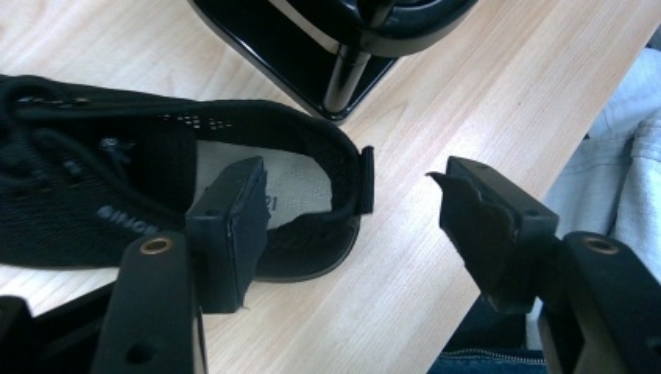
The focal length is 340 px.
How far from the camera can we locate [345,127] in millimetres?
239

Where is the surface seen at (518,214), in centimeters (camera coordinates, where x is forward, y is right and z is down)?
(7.5, 4.2, 0.6)

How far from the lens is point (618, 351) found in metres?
0.049

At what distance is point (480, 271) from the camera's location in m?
0.089

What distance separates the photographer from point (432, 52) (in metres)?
0.259

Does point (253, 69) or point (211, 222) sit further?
point (253, 69)

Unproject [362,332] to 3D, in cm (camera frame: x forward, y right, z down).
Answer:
(21.9, 2.1, 9.4)

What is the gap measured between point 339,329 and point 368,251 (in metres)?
0.053

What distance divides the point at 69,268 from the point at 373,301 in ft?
0.608

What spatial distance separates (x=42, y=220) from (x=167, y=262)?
164mm

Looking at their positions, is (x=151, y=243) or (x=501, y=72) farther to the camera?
(x=501, y=72)

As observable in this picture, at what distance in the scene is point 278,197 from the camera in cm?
22.5

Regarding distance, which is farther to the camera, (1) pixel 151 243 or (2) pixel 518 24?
(2) pixel 518 24

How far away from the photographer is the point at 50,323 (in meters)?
0.064

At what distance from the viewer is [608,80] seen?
0.278 meters

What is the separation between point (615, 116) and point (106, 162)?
0.437 meters

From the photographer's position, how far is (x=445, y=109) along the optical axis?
253 mm

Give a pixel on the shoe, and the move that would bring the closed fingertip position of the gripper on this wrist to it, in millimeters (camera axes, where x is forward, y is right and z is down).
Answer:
(100,187), offset (66, -131, -2)
